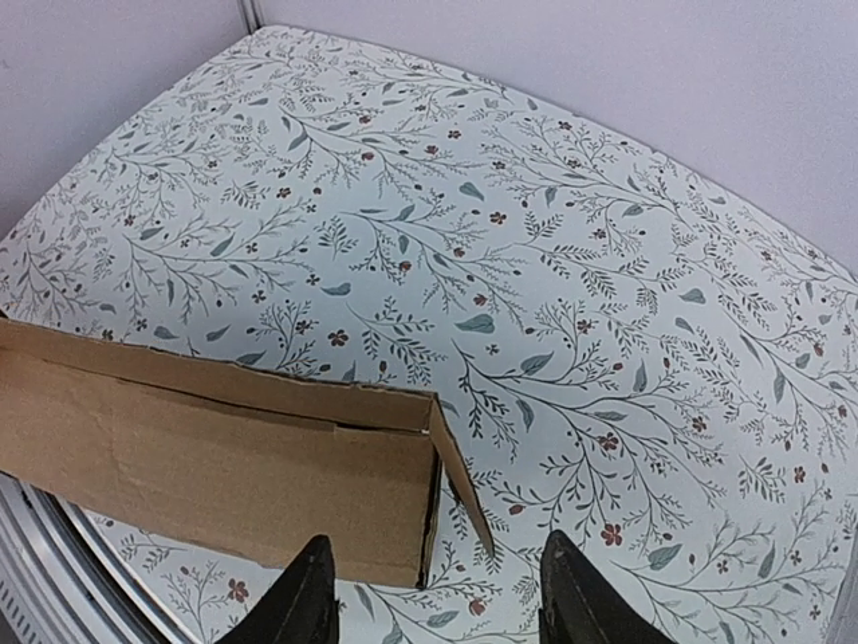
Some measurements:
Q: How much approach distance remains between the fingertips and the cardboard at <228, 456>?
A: 5.9cm.
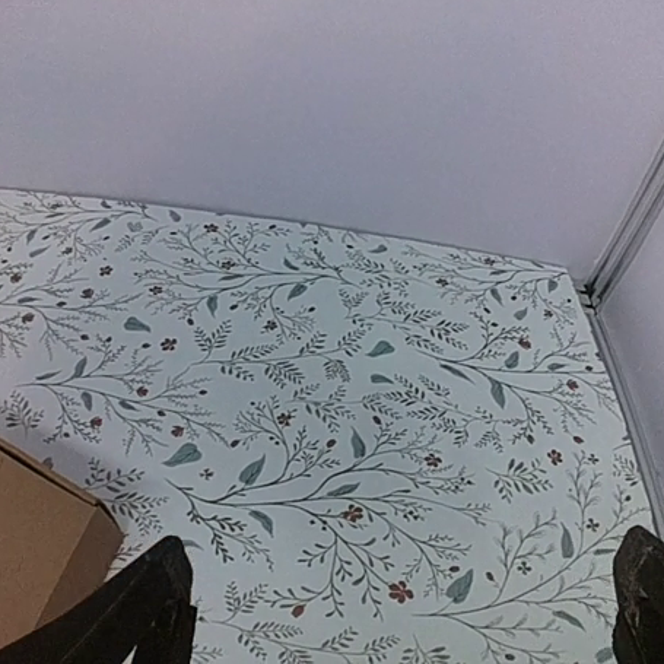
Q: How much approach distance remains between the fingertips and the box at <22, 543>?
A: 9.2cm.
